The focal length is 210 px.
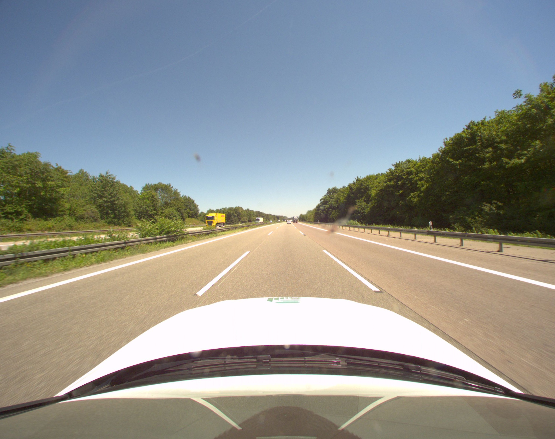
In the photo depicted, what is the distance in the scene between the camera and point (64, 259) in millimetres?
7036

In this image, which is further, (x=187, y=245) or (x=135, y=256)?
(x=187, y=245)

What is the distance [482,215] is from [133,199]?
59.0m

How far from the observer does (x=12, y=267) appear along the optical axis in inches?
238

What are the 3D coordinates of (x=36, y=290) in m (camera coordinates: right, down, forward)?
(-5.67, 1.64, 4.82)

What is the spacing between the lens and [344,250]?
33.9 ft

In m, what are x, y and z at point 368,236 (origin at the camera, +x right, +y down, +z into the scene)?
(7.84, 1.61, 18.71)

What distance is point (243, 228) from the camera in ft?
121

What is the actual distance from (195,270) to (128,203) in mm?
45411

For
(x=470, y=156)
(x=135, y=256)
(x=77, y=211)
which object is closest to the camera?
(x=135, y=256)

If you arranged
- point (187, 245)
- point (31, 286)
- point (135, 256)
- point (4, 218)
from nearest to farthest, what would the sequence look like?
1. point (31, 286)
2. point (135, 256)
3. point (187, 245)
4. point (4, 218)

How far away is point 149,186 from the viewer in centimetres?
6016

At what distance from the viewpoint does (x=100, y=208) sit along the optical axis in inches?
1425

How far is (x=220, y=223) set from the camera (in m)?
61.6

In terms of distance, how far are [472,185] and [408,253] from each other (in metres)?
18.7

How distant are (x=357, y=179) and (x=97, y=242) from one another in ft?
194

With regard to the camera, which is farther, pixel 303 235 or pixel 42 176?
pixel 42 176

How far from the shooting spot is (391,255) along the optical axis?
8661mm

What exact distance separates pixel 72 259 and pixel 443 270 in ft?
41.9

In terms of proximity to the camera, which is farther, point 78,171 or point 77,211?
point 78,171

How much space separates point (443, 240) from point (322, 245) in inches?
338

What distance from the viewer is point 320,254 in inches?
359

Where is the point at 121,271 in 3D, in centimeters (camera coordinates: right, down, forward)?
(-512, 166, 663)
